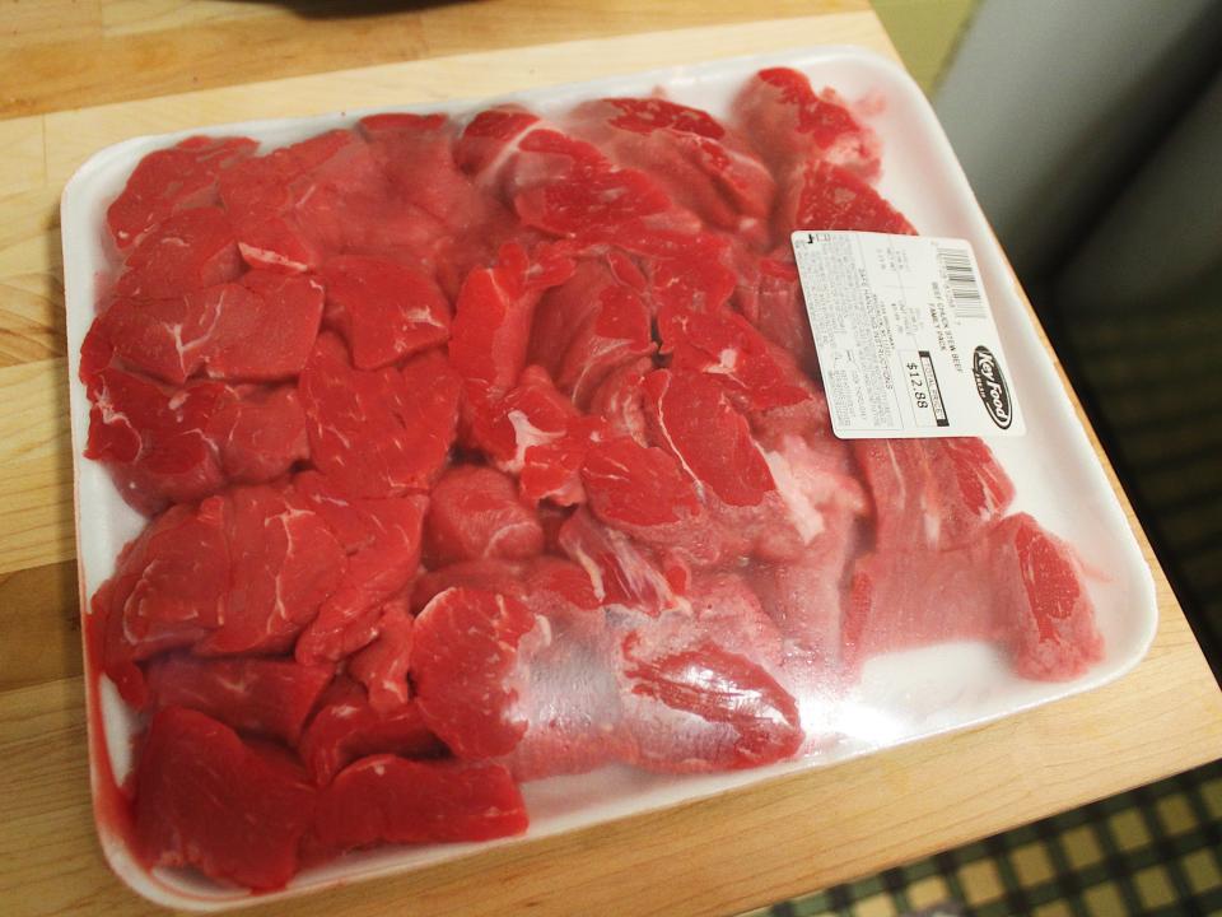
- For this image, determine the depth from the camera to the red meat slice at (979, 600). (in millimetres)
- 395 mm
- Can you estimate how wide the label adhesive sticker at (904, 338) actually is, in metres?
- 0.063 m
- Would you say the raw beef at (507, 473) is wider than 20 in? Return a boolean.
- False
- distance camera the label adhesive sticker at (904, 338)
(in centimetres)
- 41.6 cm
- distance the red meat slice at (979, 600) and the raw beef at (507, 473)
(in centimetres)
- 14.8 cm
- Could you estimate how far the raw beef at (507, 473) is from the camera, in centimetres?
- 38.5 cm
